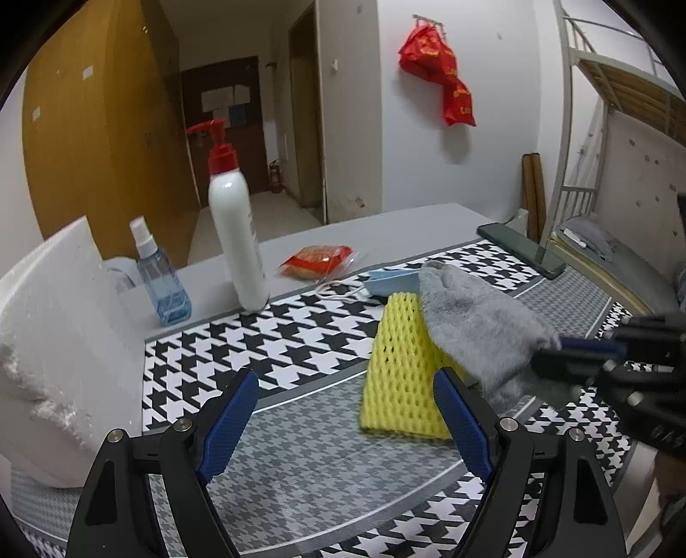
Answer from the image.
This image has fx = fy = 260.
(1) Tell me how far it is between pixel (214, 122) and pixel (482, 420). [feet] Number only.
Solution: 1
(2) Which one is more in the foreground, pixel (331, 181) or pixel (401, 116)?
Solution: pixel (401, 116)
(3) i need the depth for pixel (180, 112)
[feet] Number only.
Solution: 7
(4) What's the depth of pixel (324, 210) in this frame? [feet] Number only.
Solution: 7
(5) Please compute the straight-line distance between pixel (164, 110) and pixel (324, 210). [feet] Number only.
Solution: 6
(6) Relative to the camera, is pixel (164, 110) nearer than pixel (482, 420)?
Solution: nope
